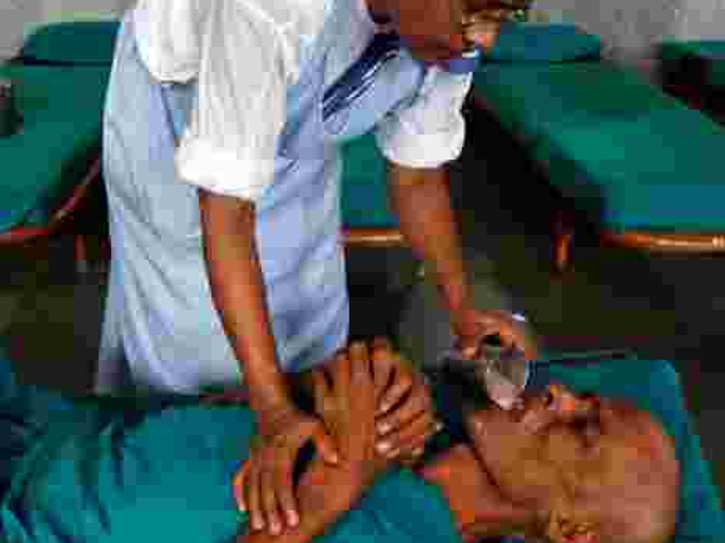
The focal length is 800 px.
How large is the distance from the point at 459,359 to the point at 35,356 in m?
1.52

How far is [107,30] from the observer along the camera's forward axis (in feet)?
12.2

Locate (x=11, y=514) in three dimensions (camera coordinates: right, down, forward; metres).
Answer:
(-0.52, 0.36, 1.14)

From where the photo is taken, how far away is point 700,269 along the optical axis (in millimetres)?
3107

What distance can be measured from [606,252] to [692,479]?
179cm

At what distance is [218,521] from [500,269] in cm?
204

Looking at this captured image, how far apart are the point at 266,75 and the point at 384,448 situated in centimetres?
49

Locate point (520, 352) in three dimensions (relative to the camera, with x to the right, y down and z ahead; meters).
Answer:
(0.23, 0.12, 1.25)

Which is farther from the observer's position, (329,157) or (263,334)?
(329,157)

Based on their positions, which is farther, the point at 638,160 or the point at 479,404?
the point at 638,160

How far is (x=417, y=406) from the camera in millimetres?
1040

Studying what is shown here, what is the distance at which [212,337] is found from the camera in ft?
4.79

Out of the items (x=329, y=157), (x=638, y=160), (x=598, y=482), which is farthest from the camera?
(x=638, y=160)

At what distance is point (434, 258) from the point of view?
4.82ft

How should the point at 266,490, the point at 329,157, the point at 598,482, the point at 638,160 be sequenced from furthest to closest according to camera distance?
the point at 638,160
the point at 329,157
the point at 598,482
the point at 266,490

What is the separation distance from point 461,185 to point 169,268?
243cm

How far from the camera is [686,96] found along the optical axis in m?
4.23

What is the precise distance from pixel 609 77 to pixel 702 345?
1560 millimetres

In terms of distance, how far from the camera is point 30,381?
2172 millimetres

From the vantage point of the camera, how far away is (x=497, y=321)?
1309 millimetres

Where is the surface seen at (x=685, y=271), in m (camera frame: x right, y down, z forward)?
(1.16, 0.00, 3.09)

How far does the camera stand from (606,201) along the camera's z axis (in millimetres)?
2606

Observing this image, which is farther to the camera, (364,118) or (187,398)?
(187,398)
